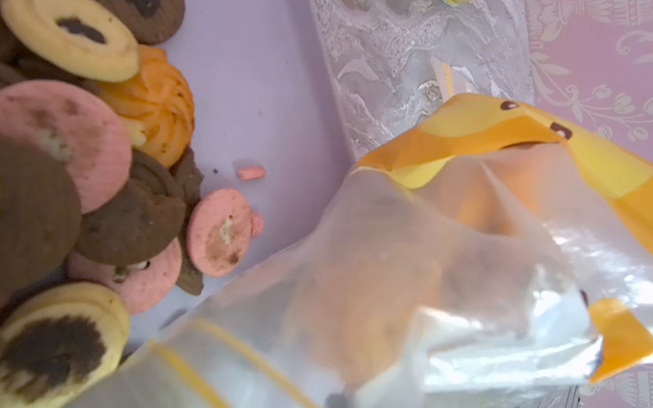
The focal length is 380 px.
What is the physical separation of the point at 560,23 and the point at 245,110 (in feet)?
1.719

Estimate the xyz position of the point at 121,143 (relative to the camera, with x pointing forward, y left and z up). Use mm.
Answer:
(101, 52, 15)

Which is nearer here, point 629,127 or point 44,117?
point 44,117

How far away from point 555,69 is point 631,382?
48.0cm

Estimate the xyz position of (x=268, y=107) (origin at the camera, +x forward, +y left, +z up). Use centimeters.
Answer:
(16.9, 2.5, 4.0)

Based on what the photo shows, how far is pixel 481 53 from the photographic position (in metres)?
0.355

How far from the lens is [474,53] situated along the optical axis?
0.344 m

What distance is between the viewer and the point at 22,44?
0.095 meters

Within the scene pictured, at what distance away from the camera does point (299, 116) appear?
0.596 feet

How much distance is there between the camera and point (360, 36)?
0.729 feet

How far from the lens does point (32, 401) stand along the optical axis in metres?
0.093

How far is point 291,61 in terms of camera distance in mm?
178

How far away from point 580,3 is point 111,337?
0.604 meters

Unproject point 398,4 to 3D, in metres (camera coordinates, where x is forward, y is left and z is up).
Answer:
(0.253, -0.049, 0.125)

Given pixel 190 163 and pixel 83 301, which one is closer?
pixel 83 301

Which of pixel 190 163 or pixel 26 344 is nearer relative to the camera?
pixel 26 344

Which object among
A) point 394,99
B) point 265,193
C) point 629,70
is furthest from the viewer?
point 629,70

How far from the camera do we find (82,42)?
0.097 metres

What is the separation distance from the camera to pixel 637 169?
0.134m

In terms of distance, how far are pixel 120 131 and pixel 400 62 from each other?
198 millimetres

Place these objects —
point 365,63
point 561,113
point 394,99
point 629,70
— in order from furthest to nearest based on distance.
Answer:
point 561,113, point 629,70, point 394,99, point 365,63

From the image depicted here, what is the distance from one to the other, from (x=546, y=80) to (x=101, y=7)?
578 mm

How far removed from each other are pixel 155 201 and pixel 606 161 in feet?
0.503
